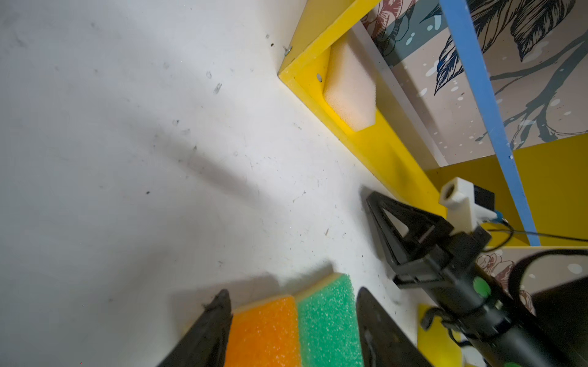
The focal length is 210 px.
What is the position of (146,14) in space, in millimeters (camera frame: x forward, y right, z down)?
(138, -98, -103)

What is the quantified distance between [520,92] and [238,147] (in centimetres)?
72.0

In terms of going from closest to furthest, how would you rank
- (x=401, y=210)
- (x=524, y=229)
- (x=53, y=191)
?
(x=53, y=191)
(x=401, y=210)
(x=524, y=229)

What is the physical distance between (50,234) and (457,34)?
0.860ft

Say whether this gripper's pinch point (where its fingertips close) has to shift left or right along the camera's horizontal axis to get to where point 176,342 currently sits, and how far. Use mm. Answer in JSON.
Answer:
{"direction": "left", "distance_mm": 63}

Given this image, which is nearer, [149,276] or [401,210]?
[149,276]

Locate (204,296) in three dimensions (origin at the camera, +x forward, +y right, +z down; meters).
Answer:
(0.126, -0.054, 0.067)

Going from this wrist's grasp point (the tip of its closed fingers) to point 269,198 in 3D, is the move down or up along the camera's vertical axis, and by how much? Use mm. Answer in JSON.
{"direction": "up", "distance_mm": 35}

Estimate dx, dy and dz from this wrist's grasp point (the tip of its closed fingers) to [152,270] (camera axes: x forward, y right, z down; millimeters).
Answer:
(18, -75, -4)

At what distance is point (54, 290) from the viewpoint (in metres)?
0.088

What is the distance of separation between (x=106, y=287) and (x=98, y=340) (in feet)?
0.067

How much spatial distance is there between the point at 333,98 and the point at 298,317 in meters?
0.204

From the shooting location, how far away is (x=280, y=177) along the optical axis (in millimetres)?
186

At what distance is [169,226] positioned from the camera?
0.121 meters

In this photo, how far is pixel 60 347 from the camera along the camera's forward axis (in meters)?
0.086

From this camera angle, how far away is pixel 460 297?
193mm

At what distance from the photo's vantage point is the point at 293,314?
14.3cm

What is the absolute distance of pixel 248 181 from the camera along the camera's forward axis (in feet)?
0.536

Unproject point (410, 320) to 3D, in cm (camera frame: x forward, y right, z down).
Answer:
(29.1, 16.7, 18.7)

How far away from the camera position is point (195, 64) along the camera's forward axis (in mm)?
154

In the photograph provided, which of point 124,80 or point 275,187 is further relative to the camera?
point 275,187

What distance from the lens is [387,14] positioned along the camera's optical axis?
1.438ft

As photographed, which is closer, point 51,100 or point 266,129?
point 51,100

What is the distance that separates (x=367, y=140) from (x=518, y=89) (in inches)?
20.42

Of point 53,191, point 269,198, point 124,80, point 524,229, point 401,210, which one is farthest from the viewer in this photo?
point 524,229

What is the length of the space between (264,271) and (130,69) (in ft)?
0.501

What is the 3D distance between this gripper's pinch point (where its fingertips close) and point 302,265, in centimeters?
9.2
